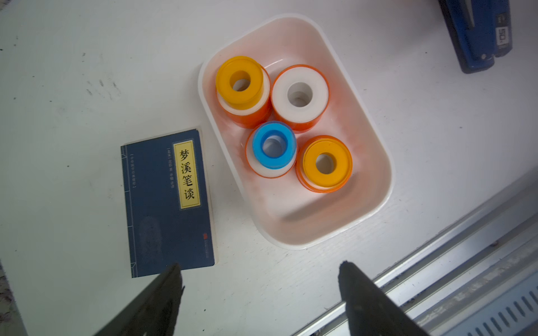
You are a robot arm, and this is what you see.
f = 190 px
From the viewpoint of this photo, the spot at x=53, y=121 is 31.8 cm away.
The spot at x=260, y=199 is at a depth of 26.9 cm.
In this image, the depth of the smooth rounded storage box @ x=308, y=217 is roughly 26.1 cm.
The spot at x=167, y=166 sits 28.1 cm from the camera.
